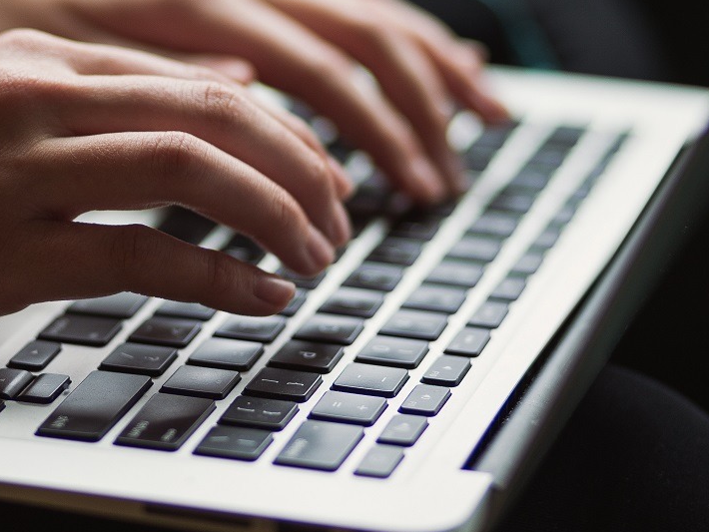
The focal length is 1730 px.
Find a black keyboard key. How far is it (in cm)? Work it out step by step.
Location: (94, 406)
Edges: (40, 436), (145, 376)
Size in the image = √((145 - 40)² + (436 - 376)²) = 121 px
Real size ≈ 2.9 cm
Distance from the camera = focal length × real size / size in the image = 1730 × 2.9 / 121 = 41.5 cm
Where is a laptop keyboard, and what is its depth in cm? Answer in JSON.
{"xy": [325, 339], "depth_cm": 44.9}
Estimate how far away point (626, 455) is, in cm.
44.8
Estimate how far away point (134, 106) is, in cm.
45.3
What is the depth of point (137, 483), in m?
0.387
